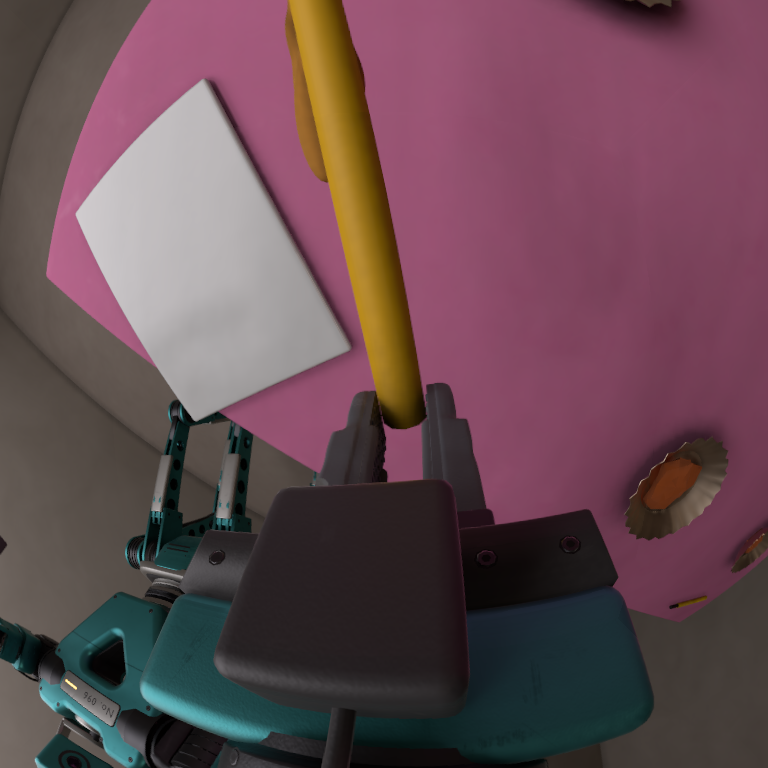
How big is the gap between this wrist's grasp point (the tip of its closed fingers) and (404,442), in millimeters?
213

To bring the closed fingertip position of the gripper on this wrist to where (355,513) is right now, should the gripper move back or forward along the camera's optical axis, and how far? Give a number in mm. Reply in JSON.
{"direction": "back", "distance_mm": 107}

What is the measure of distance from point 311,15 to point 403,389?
0.493ft

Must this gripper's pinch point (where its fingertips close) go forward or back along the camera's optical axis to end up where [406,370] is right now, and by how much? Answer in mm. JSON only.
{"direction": "back", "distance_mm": 24}

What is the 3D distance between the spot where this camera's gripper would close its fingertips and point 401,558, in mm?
117

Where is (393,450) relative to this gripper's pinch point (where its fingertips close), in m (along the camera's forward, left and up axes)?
(0.213, -0.001, -0.059)

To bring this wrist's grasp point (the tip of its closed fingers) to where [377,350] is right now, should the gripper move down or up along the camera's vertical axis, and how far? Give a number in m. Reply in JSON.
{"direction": "up", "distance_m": 0.026}

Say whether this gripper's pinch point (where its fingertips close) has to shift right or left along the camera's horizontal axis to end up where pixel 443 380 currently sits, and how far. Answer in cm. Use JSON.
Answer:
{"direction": "right", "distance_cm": 4.7}

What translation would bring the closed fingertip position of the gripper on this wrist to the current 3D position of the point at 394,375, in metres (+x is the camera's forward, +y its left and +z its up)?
(-0.024, 0.006, 0.017)

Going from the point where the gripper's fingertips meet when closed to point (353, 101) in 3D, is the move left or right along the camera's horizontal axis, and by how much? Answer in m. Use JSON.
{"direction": "left", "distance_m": 0.020}

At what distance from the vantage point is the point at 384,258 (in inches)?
4.48

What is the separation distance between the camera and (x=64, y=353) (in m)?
1.237

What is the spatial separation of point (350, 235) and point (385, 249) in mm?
13

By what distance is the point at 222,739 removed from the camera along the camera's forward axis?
23.5 cm

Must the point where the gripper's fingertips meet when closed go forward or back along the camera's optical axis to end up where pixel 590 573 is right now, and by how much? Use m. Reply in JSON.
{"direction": "back", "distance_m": 0.107}

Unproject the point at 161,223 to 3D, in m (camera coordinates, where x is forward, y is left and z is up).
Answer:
(0.258, 0.212, 0.153)

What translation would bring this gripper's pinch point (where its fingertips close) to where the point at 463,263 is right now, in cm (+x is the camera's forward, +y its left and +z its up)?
(11.4, -5.7, 11.4)

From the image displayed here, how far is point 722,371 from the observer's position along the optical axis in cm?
28.6

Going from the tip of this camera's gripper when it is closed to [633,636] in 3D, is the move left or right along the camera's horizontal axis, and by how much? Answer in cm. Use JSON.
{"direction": "right", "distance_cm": 3.3}
